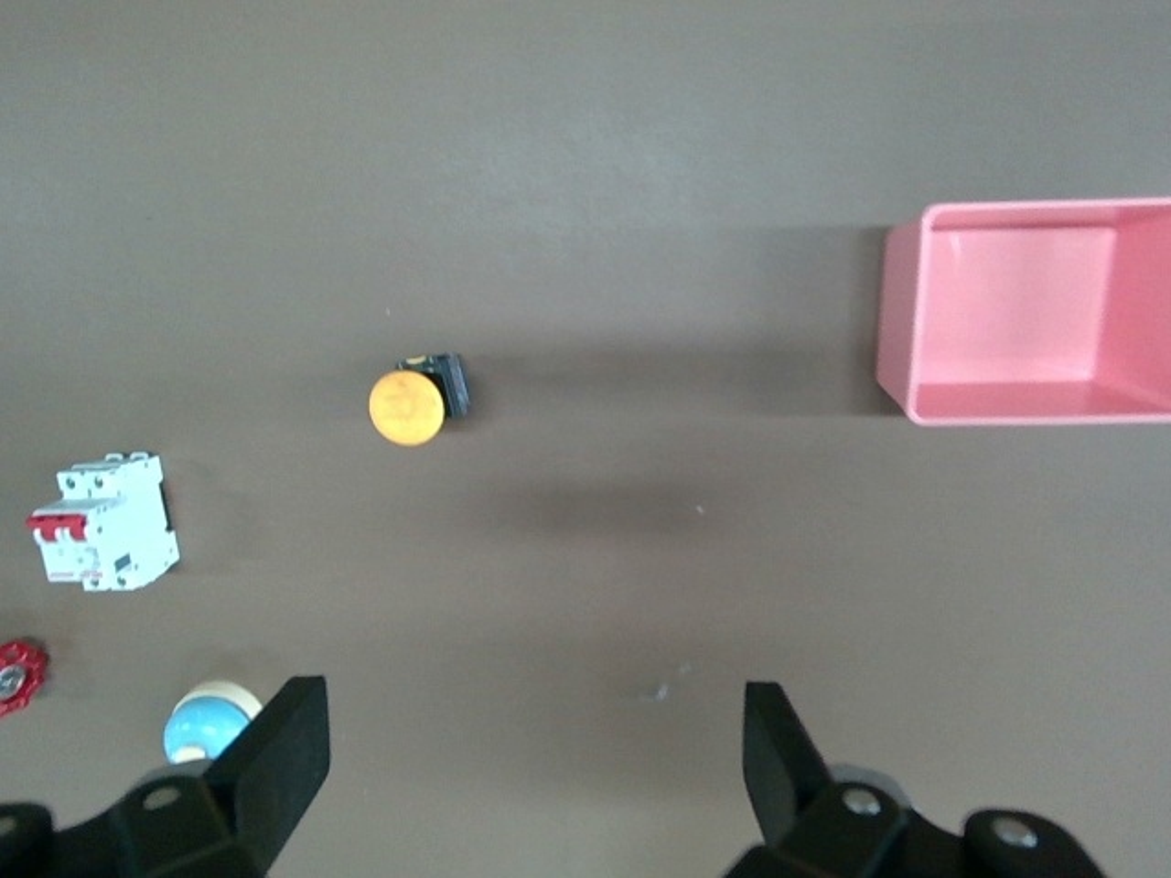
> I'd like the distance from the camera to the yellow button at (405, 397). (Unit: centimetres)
I'd say 36.0 centimetres.
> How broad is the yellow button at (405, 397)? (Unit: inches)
Something like 1.5 inches.
